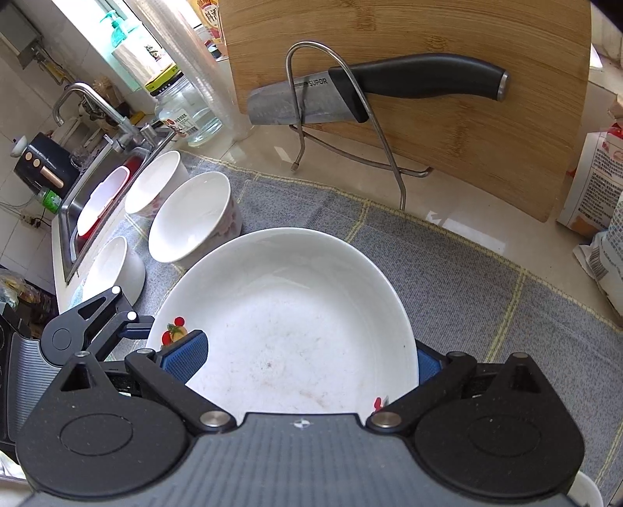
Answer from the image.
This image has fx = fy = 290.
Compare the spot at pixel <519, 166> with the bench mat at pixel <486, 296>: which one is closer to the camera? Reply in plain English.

For the spot at pixel <519, 166> versus the bench mat at pixel <486, 296>, closer to the camera is the spot at pixel <519, 166>.

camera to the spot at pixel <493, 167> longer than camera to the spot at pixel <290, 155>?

No.

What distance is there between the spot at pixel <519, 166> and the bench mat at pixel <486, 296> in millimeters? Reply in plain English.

As the crow flies, the spot at pixel <519, 166> to the bench mat at pixel <486, 296> is 97 mm.

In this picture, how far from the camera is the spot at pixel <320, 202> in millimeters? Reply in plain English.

The camera sees the spot at pixel <320, 202> at a depth of 282 mm.

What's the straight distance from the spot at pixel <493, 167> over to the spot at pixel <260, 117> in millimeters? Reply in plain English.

Measured point to point, the spot at pixel <493, 167> and the spot at pixel <260, 117> are 262 mm apart.

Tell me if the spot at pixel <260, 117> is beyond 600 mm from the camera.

No.

